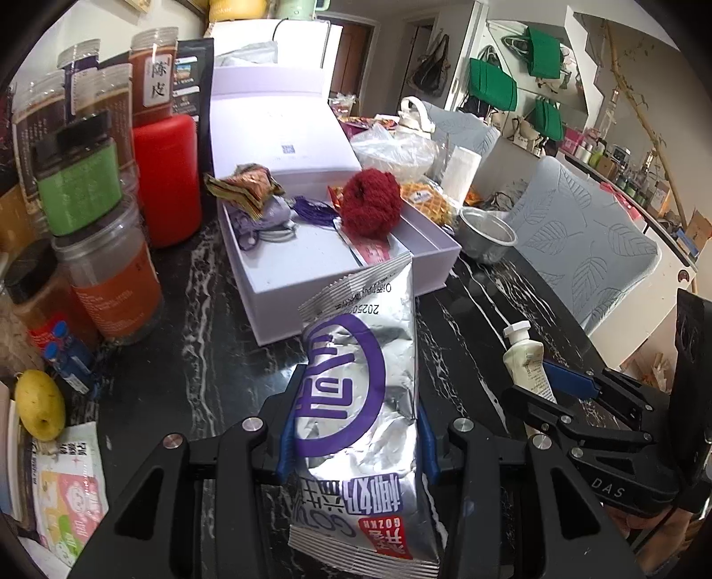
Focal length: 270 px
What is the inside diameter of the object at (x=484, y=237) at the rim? Approximately 9 centimeters.
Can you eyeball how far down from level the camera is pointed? Approximately 43°.
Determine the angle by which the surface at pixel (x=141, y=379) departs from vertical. Approximately 90°.
